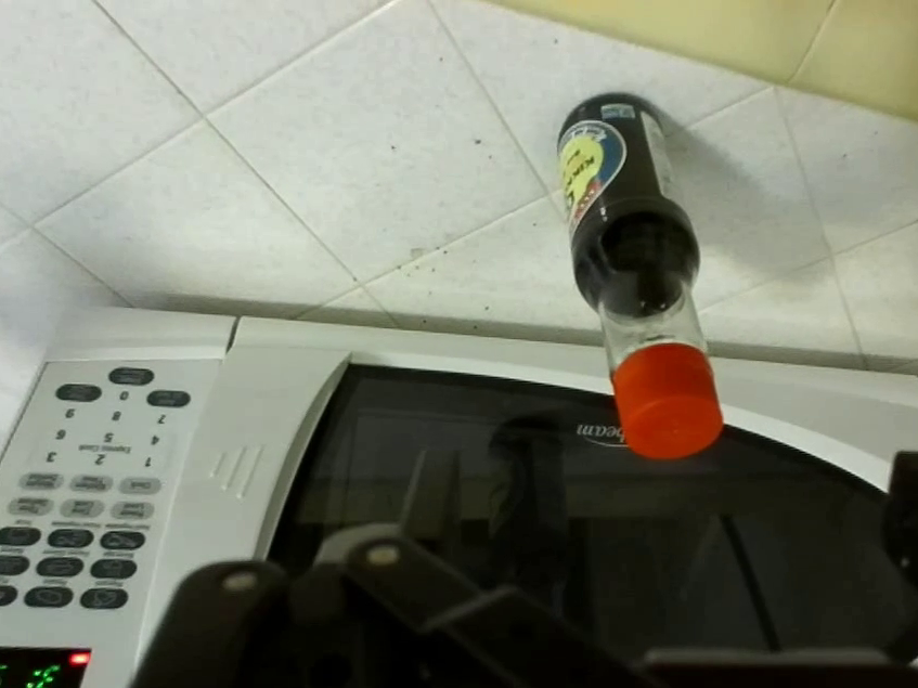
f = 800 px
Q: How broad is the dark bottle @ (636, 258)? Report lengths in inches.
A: 1.7 in
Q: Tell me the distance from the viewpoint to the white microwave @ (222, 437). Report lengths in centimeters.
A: 32.2 cm
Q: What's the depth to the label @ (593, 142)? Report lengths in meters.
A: 0.320 m
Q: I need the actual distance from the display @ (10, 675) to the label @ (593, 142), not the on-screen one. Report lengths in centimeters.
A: 28.7 cm
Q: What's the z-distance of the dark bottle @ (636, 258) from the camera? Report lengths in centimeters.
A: 27.5 cm
